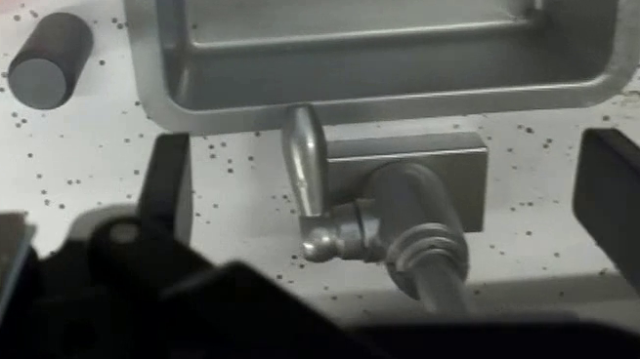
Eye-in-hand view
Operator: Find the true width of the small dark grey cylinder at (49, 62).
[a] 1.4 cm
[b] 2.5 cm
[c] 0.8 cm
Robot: b
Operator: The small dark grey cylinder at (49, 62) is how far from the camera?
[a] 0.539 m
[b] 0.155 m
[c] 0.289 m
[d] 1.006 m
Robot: c
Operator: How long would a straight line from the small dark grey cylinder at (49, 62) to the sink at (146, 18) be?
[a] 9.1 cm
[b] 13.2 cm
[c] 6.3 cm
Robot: c
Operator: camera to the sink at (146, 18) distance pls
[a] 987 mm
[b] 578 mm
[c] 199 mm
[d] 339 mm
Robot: d
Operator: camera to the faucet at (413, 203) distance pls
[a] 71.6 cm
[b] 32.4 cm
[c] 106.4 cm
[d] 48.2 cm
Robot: b
